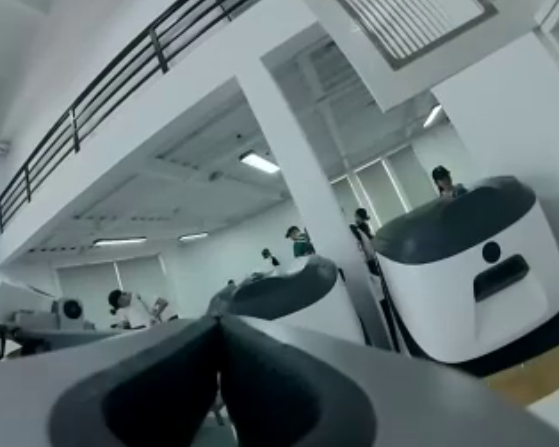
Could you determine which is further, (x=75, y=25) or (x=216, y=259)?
(x=216, y=259)

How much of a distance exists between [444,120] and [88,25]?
6.916m

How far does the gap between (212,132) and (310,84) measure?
46.75 inches

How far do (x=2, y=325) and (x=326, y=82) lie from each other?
2.934m

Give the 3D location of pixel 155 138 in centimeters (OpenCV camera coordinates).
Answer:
(-103.7, -72.1, 202.8)

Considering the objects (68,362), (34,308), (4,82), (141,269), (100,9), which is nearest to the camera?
(68,362)

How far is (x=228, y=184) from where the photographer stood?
4.190 m

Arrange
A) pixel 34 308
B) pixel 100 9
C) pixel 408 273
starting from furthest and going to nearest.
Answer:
1. pixel 100 9
2. pixel 408 273
3. pixel 34 308

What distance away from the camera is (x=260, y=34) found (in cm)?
160.9

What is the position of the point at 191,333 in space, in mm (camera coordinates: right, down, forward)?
(-30, 41, 92)

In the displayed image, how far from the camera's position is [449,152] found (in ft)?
17.899

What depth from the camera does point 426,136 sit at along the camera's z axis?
18.275ft

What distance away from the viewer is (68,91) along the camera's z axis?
8.588 feet

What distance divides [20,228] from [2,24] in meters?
3.338

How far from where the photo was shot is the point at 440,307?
0.691m

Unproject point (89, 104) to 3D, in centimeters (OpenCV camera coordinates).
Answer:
(-217.3, -137.4, 241.3)

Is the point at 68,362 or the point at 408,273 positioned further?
the point at 408,273

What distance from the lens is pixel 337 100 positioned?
300.8 centimetres

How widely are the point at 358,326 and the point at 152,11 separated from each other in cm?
343.3

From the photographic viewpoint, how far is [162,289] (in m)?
6.586

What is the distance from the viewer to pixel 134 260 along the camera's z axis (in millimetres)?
6279

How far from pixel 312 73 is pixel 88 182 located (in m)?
2.480

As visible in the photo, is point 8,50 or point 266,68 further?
point 8,50
